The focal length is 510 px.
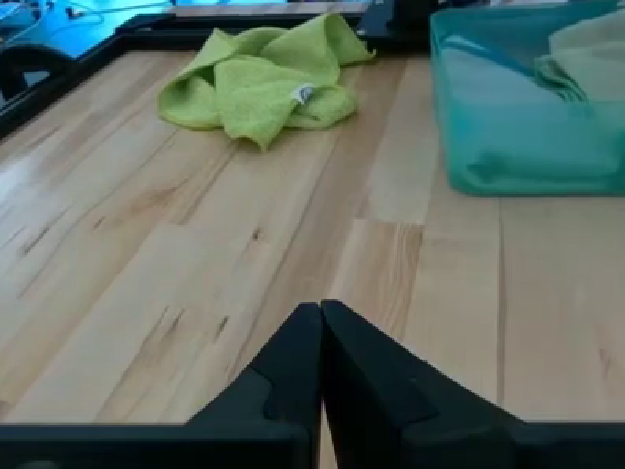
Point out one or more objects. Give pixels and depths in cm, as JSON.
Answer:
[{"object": "lime green microfiber towel", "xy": [265, 81], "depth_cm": 47.1}]

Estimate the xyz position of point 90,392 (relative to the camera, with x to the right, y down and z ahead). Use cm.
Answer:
(-10.9, 7.8, 24.1)

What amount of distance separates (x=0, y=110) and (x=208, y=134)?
22.0cm

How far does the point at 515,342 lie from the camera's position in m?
0.253

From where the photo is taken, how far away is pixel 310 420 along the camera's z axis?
6.0 centimetres

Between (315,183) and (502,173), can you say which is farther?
(315,183)

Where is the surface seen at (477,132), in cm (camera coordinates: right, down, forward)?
(9.8, -6.1, 31.5)

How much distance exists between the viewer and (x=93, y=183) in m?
0.394

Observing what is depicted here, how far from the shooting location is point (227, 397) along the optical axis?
6.4 centimetres

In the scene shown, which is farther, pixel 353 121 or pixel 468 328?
pixel 353 121

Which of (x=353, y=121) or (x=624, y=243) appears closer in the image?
(x=624, y=243)

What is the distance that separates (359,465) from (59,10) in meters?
4.275

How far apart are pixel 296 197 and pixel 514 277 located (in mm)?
149

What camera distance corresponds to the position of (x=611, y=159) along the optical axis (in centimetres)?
31.5

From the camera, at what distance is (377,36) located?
53.6cm

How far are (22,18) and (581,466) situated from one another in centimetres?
430.4

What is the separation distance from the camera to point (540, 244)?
30.6 centimetres

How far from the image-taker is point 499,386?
0.770ft
